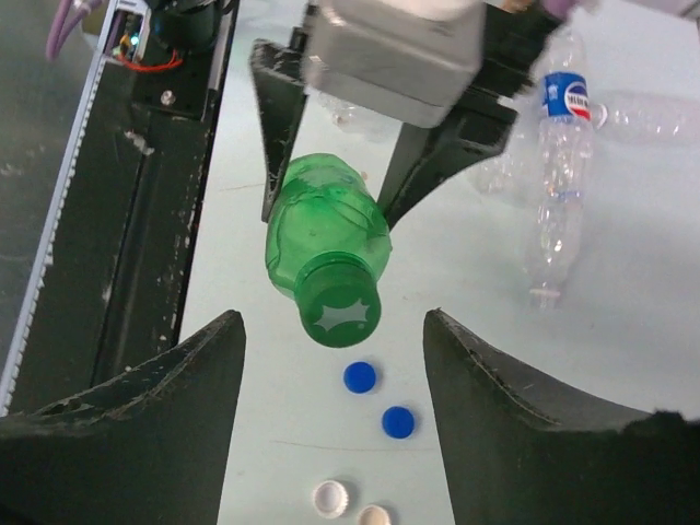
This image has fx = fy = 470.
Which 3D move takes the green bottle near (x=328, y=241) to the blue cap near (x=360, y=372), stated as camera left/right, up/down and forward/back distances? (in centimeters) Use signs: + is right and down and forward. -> (+2.8, +11.5, +26.9)
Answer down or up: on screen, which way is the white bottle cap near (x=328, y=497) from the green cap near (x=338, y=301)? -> down
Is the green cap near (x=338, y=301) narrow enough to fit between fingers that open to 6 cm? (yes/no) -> Yes.
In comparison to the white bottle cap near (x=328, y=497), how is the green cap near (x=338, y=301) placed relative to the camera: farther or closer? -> closer
